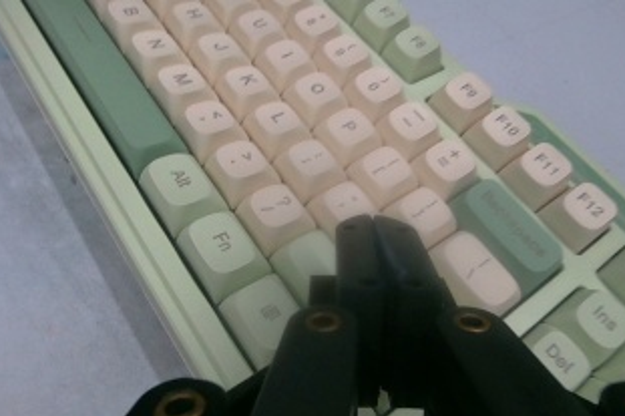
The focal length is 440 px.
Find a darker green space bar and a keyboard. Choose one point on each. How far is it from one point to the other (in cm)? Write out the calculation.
Darker green space bar: at (141, 133), depth ~ 12.9 cm
Keyboard: at (258, 119), depth ~ 13.8 cm
Difference across the image ~ 3.4 cm
Depth difference = 13.8 - 12.9 = 0.9 cm
Total distance = sqrt(difference across the image**2 + depth difference**2) = sqrt(3.4**2 + 0.9**2) = 3.5 cm
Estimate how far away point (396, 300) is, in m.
0.077
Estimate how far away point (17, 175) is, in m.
0.144
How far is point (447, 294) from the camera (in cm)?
8.2
